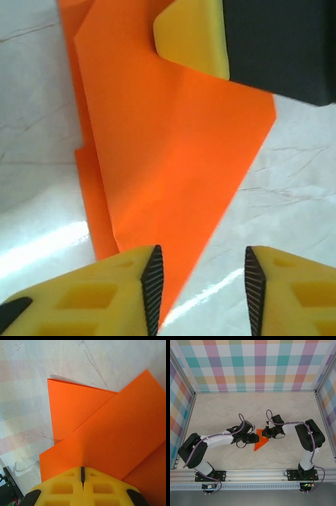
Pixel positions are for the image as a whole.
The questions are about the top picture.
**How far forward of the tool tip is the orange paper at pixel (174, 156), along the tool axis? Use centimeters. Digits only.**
6.1

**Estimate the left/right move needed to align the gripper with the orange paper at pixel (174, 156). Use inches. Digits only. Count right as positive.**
-0.5

